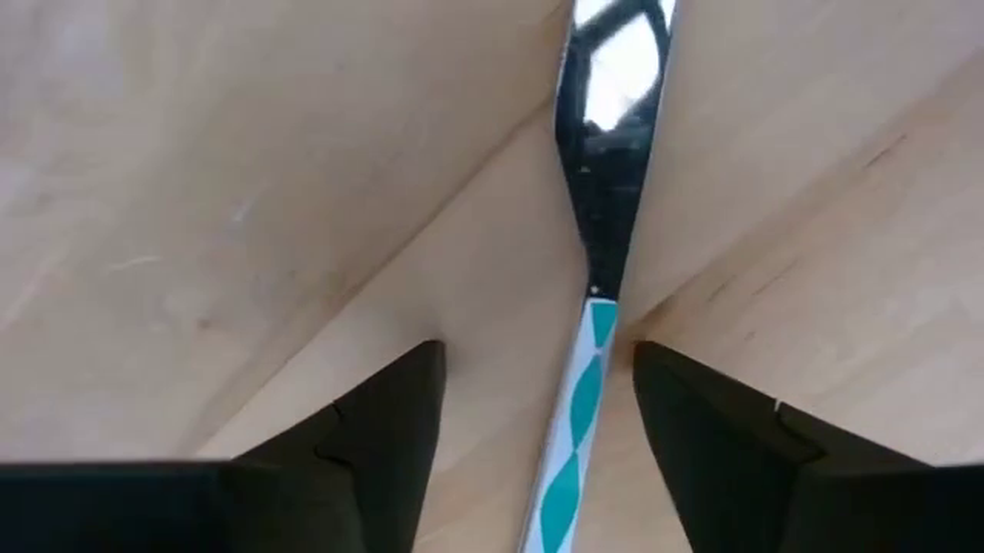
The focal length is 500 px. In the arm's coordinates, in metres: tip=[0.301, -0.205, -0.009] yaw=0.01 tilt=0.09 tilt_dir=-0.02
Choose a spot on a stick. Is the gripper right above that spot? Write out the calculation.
Stick: at (577, 415)
Where the gripper would land: (541, 366)
Gap right in the image ≈ 0.007 m
Gap up in the image ≈ -0.009 m
Image right, in the arm's axes = (cos(yaw), sin(yaw)) = (cos(0.01), sin(0.01)) = (1.000, 0.010)
Image up, in the arm's axes = (-sin(yaw), cos(yaw)) = (-0.010, 1.000)
Move = gap right × image right + gap up × image up = 0.007 × (1.000, 0.010) + (-0.009) × (-0.010, 1.000) = (0.007, -0.009) m
Target = tip + move = (0.301, -0.205) + (0.007, -0.009) = (0.308, -0.214) m
Length of the move = √(0.007² + (-0.009)²) = 0.011 m
Lined up (within 0.02 m)? 0.011 < 0.02, so yes
